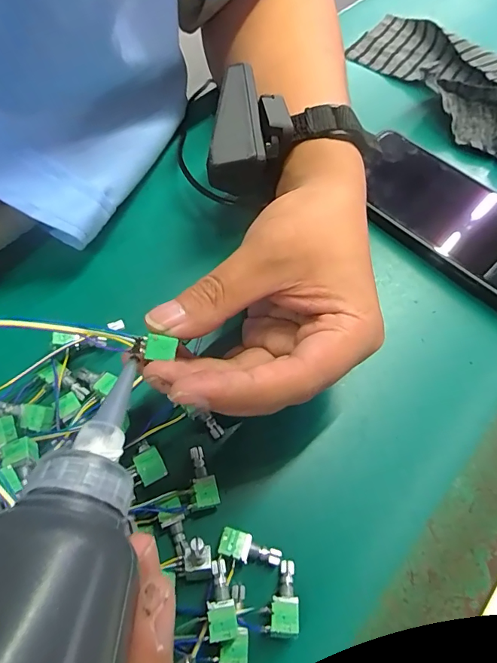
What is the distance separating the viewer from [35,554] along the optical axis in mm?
98

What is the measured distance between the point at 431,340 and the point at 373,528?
114 millimetres

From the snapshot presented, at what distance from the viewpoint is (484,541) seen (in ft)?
0.688

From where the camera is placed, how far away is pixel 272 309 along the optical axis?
22.7cm

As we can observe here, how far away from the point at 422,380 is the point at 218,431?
0.399 feet

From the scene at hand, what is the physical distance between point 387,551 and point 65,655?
159mm

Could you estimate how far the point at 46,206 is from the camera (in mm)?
226

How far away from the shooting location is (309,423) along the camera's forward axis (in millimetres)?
234

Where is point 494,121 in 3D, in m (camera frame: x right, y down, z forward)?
(0.199, -0.170, 0.344)

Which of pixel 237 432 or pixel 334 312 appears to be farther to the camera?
pixel 237 432

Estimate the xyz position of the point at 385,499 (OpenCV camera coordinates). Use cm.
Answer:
(7.0, 8.6, 21.7)

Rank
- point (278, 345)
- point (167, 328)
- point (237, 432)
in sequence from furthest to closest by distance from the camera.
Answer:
point (237, 432)
point (278, 345)
point (167, 328)

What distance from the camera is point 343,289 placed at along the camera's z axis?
0.608 feet

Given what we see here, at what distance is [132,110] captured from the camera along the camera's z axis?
0.872 feet

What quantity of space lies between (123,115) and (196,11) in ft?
0.366

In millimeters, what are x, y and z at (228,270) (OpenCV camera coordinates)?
(-9, -26, 182)

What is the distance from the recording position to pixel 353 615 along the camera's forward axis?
0.191 m

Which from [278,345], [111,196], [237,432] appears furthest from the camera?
[111,196]

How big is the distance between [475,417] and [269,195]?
175mm

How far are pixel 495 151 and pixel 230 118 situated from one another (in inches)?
8.85

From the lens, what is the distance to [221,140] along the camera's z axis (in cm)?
22.7

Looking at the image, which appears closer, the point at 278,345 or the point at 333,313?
the point at 333,313
